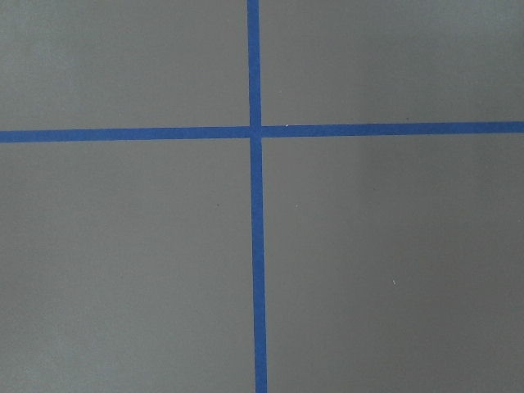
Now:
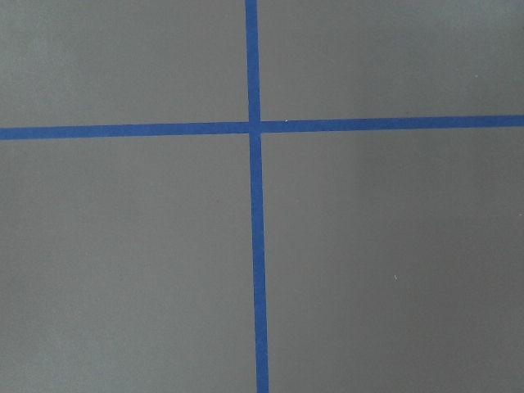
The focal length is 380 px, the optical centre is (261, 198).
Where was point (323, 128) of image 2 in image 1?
[324, 134]
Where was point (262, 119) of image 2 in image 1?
[263, 123]
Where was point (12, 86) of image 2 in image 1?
[15, 89]
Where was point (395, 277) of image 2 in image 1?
[394, 281]
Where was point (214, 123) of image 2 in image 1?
[216, 127]
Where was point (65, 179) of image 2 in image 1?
[68, 182]
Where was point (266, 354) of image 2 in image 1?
[265, 357]
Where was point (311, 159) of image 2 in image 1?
[311, 164]
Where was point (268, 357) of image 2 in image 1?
[267, 360]
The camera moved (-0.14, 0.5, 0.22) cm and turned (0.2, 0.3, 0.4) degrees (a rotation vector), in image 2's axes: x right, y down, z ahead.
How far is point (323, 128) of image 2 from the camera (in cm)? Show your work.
Same point in image 1: (324, 134)
Lens distortion: small
Without the rotation = (324, 134) rotated by (-0.2, -0.3, -0.4) degrees = (321, 135)
Shift in y = 135 - 128 = 7 px, too small to triangulate
Estimated depth ≈ 32.5 cm
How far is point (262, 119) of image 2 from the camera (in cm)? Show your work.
Same point in image 1: (263, 123)
Lens distortion: small
Without the rotation = (263, 123) rotated by (-0.2, -0.3, -0.4) degrees = (260, 124)
Shift in y = 124 - 119 = 5 px, too small to triangulate
Estimated depth ≈ 32.4 cm
